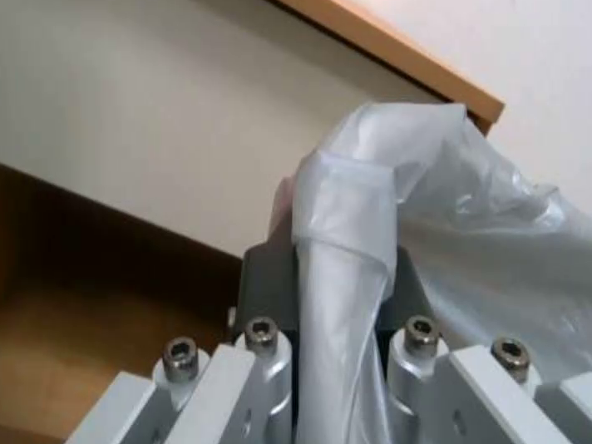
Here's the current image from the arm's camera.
Of the two, point (543, 137) and point (48, 21), which one is farther back?
=> point (543, 137)
Of the two, point (142, 13) and point (32, 202), which one is farther back?
=> point (32, 202)
Of the two, point (510, 84) and point (254, 121), which one is farther back?
=> point (510, 84)
